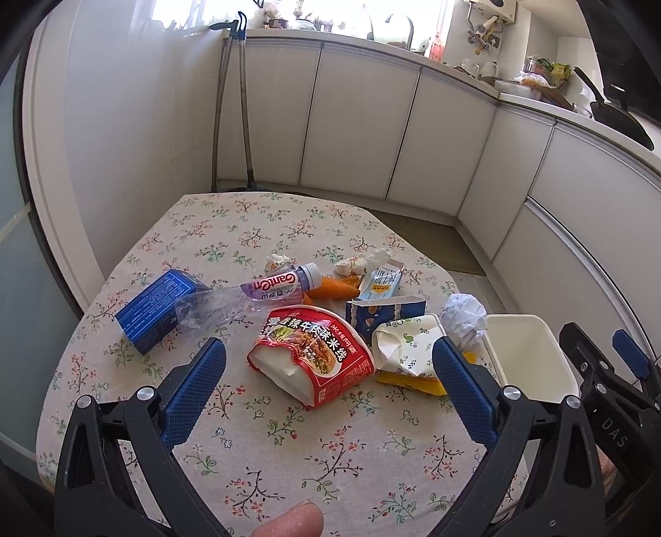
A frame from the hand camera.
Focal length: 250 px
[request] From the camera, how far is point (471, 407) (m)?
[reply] 0.069 meters
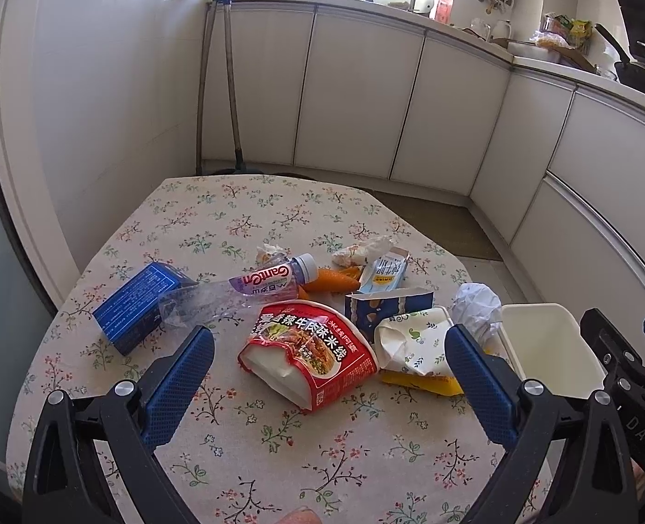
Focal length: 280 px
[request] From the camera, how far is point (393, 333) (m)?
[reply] 0.290 meters
